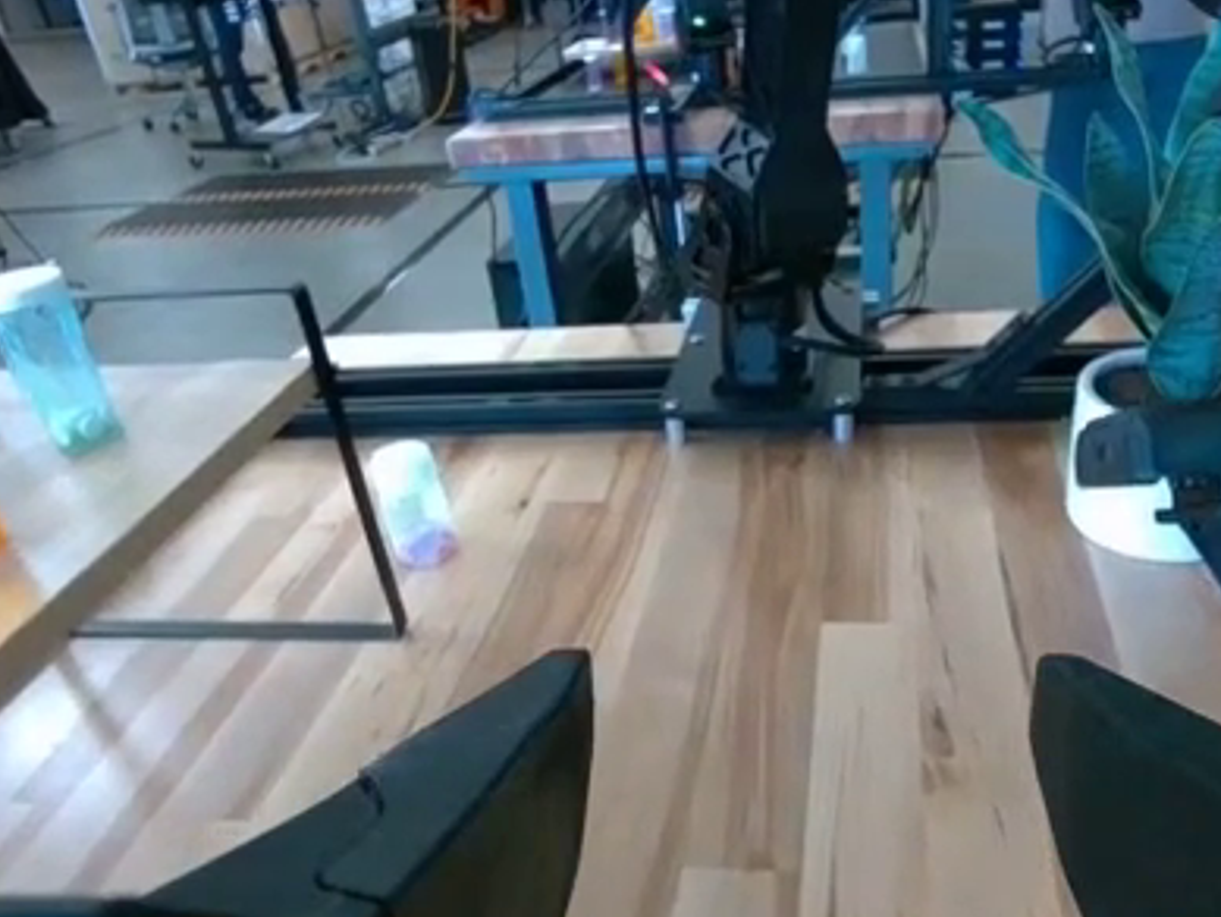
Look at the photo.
If the bottle seen at column 20, row 296 gets towed away from the middle of the image, which side goes first, left or right?
left
Where should a robot be, right or left of the bottle seen at column 20, row 296, to pull it away from the side edge of the picture it's nearest?
right
